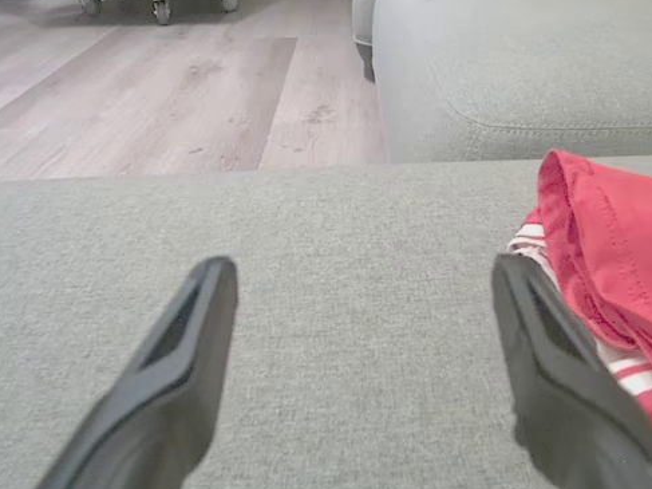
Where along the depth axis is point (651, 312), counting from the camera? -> Approximately 22.3 centimeters
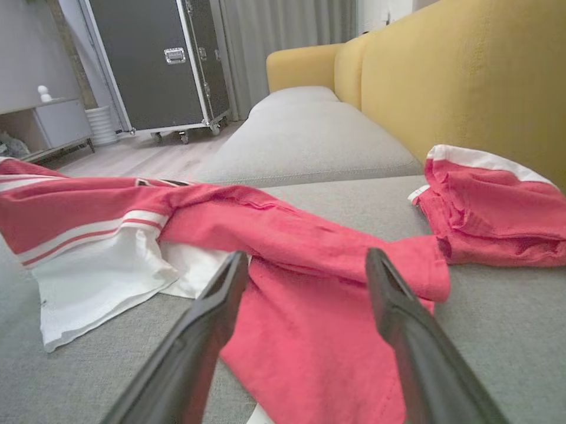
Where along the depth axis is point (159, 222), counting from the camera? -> Approximately 26.4 centimeters
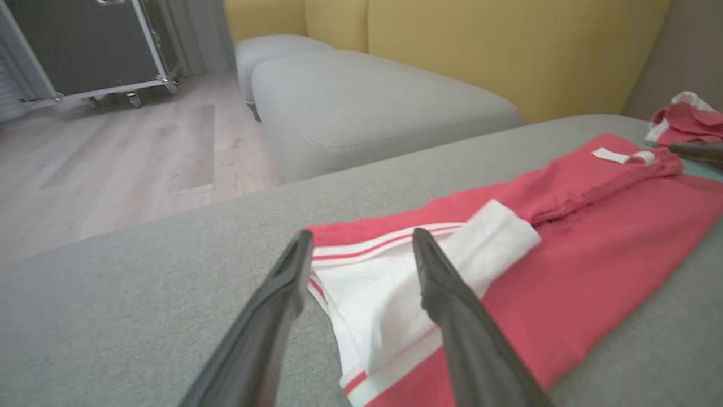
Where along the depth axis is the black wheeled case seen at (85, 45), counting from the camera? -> Approximately 162.0 centimeters
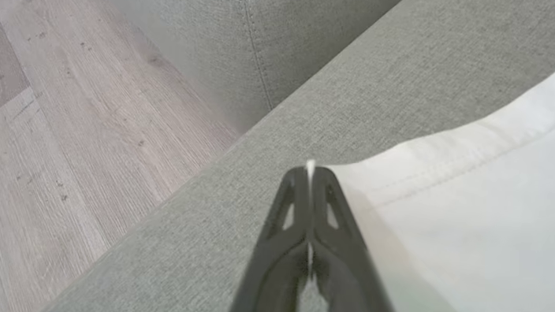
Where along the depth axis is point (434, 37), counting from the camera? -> Approximately 20.1 centimeters
